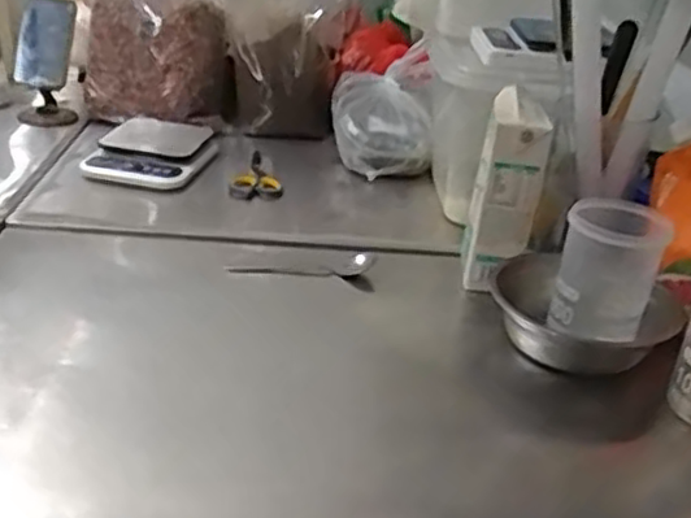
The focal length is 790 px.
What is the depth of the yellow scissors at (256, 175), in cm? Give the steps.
Edge pixels: (229, 188), (283, 188)
Physical span across the line of sight ~ 7.9 cm
Span in pixels = 283 - 229 = 54 px
Distance from the camera = focal length * physical span / span in pixels = 790 * 7.9 / 54 = 115.6 cm
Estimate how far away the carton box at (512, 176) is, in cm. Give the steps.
Edge pixels: (522, 90), (477, 292)
Physical span across the line of sight ~ 22.6 cm
Span in pixels = sqrt((522 - 477)**2 + (292 - 90)**2) = 207 px
Distance from the camera = focal length * physical span / span in pixels = 790 * 22.6 / 207 = 86.3 cm
